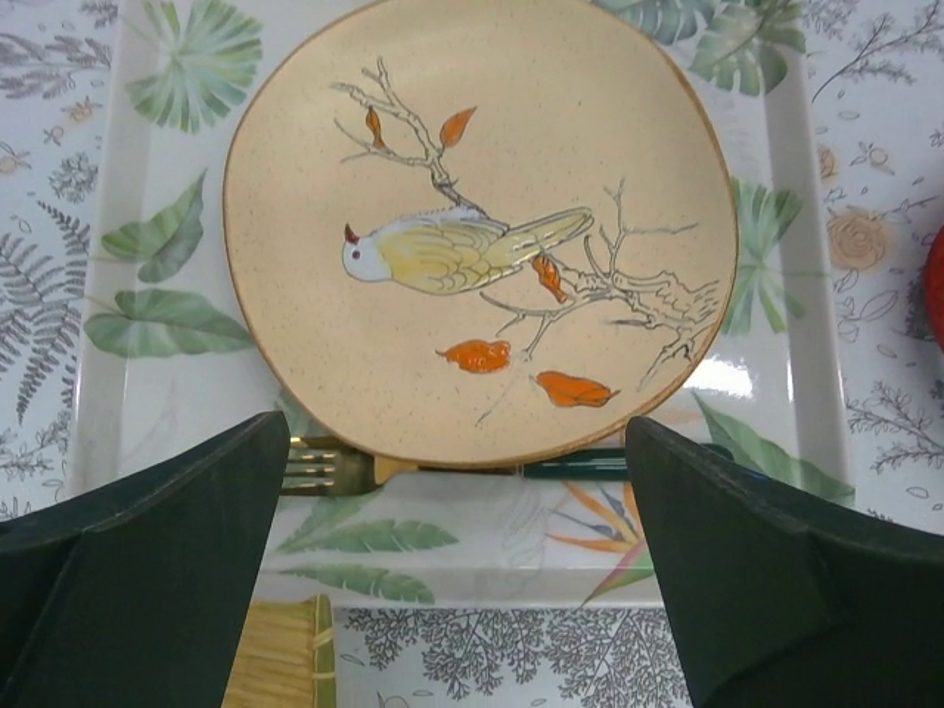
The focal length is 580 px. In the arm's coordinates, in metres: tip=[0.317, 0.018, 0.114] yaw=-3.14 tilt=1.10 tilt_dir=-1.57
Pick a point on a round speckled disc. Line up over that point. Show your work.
Round speckled disc: at (480, 207)
Going straight down, the gripper lands at: (457, 446)
Gap right in the image ≈ 0.008 m
Gap up in the image ≈ 0.101 m
Image right, in the arm's axes = (cos(yaw), sin(yaw)) = (cos(-3.14), sin(-3.14)) = (-1.000, -0.002)
Image up, in the arm's axes = (-sin(yaw), cos(yaw)) = (0.002, -1.000)
Move = gap right * image right + gap up * image up = 0.008 * (-1.000, -0.002) + 0.101 * (0.002, -1.000) = (-0.008, -0.101) m
Target = tip + move = (0.317, 0.018) + (-0.008, -0.101) = (0.309, -0.083) m
Length of the move = sqrt((-0.008)^2 + (-0.101)^2) = 0.101 m
Already lined up (within 0.02 m)? 0.101 >= 0.02, so no
